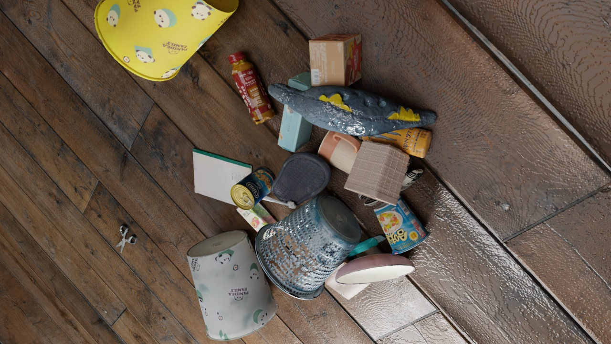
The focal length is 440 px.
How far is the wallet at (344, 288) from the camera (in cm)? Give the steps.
Edge pixels: (335, 269), (360, 291)
Physical span ≈ 9.1 cm
Span in pixels = √((360 − 335)² + (291 − 269)²) = 33 px
Depth = focal length × physical span ÷ span in pixels = 440 × 9.1 ÷ 33 = 121.3 cm
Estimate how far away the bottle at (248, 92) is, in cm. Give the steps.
Edge pixels: (233, 53), (266, 120)
Physical span ≈ 18.2 cm
Span in pixels = √((266 − 233)² + (120 − 53)²) = 75 px
Depth = focal length × physical span ÷ span in pixels = 440 × 18.2 ÷ 75 = 106.8 cm
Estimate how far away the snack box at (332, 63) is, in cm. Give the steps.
Edge pixels: (309, 58), (361, 58)
Physical span ≈ 10.8 cm
Span in pixels = 361 − 309 = 52 px
Depth = focal length × physical span ÷ span in pixels = 440 × 10.8 ÷ 52 = 91.4 cm
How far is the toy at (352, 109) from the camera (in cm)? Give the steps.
Edge pixels: (268, 86), (435, 123)
Physical span ≈ 34.2 cm
Span in pixels = √((435 − 268)² + (123 − 86)²) = 171 px
Depth = focal length × physical span ÷ span in pixels = 440 × 34.2 ÷ 171 = 88.0 cm
